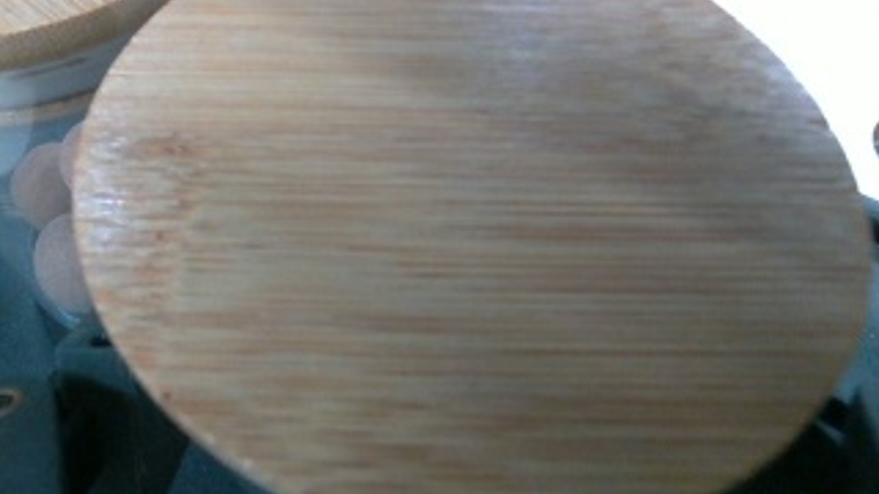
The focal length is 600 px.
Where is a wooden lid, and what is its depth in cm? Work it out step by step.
Location: (473, 229)
Edges: (79, 222), (869, 252)
Size in pixels = √((869 - 79)² + (252 - 222)²) = 791 px
Actual size ≈ 5.9 cm
Distance from the camera = focal length · actual size / size in pixels = 600 · 5.9 / 791 = 4.5 cm
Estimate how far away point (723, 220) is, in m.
0.046
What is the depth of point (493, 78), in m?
0.054
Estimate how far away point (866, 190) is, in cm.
17.8
